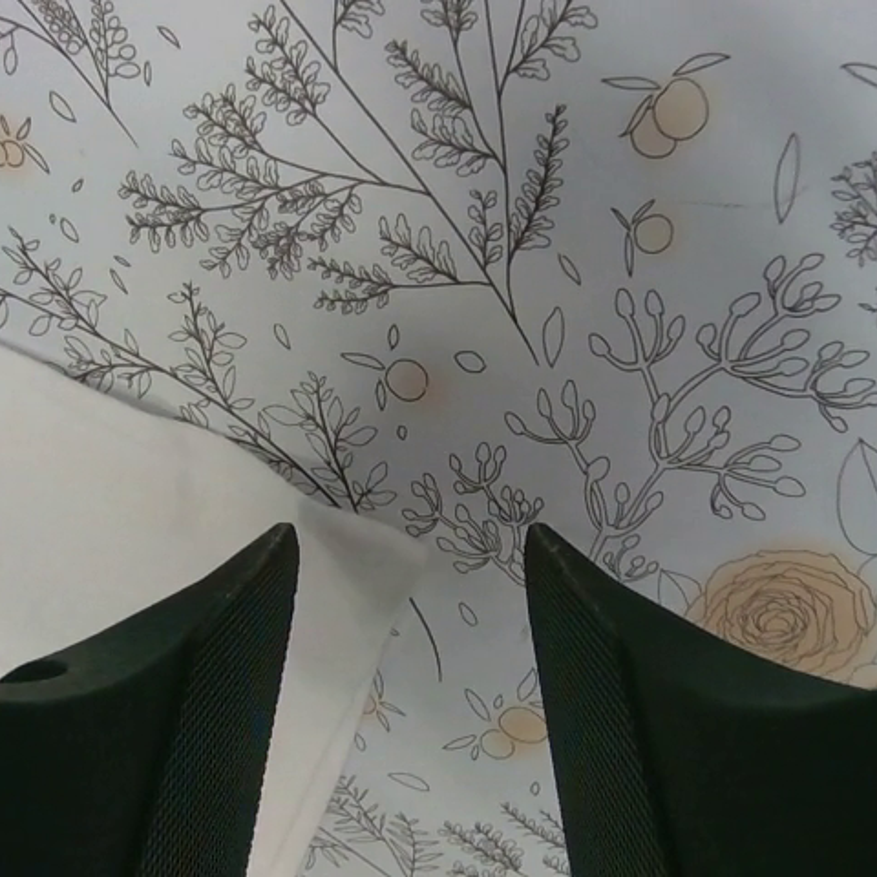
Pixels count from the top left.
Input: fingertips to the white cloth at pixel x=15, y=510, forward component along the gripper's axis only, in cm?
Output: Approximately 2.3 cm.
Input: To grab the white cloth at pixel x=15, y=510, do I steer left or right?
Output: It's left for the white cloth at pixel x=15, y=510.
